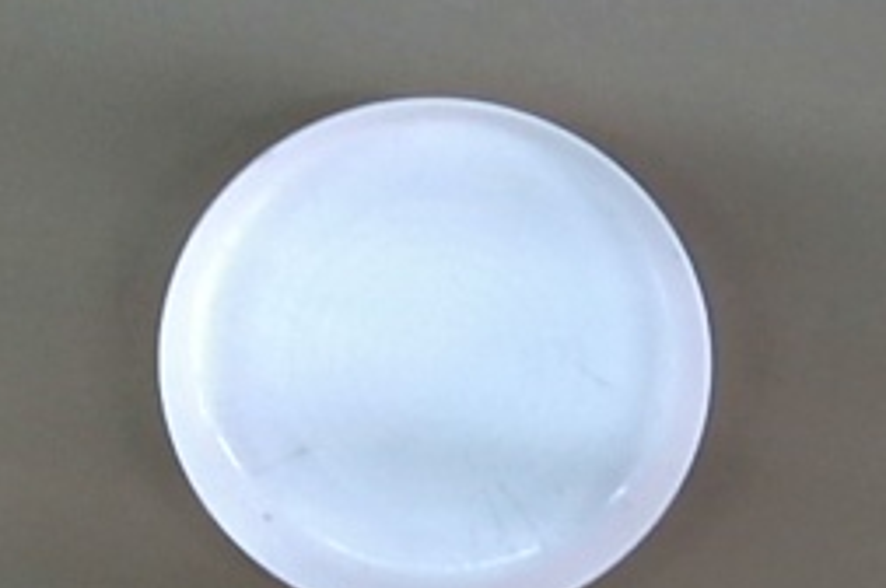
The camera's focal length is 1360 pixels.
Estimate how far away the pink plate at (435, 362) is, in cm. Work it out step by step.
Actual size ≈ 18.6 cm
Edges: (159, 364), (712, 364)
Size in pixels = 712 - 159 = 553 px
Distance from the camera = focal length * actual size / size in pixels = 1360 * 18.6 / 553 = 45.7 cm
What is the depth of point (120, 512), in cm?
49.3
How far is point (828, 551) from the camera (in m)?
0.498
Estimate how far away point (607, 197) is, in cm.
44.2
